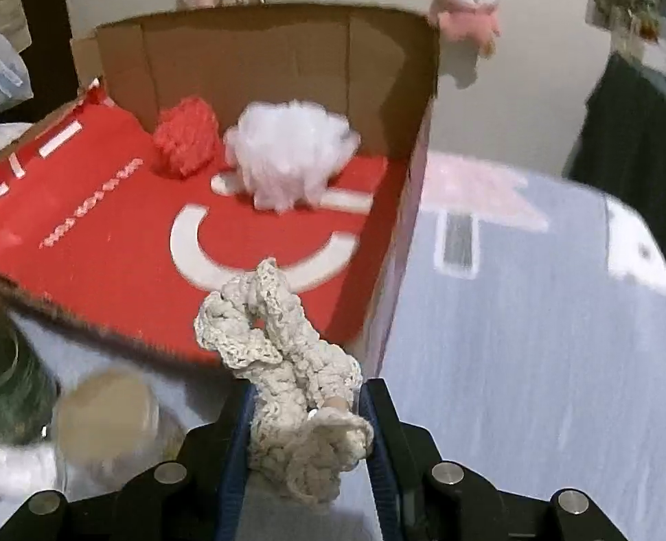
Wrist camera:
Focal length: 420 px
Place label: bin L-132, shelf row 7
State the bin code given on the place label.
Bin L-132
Looking at this photo, is the point at (110,423) farther from the camera than the white fluffy ball at (292,157)?
Nope.
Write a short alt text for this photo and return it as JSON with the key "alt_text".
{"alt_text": "A robot-style gripper holding a cream knitted item in front of an open box with a red interior"}
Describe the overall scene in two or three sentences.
A black gripper holds a cream, crocheted-looking item in front of an open cardboard box with a red, white-marked interior. Two puffy mesh-like balls rest inside the box. The box sits on a pale blue patterned cloth, with jar-like containers at the lower left.
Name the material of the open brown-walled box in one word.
Cardboard
Tell me how far into the scene the red pom-pom at (187,136) sits, measured from the camera.
~33.5 centimetres.
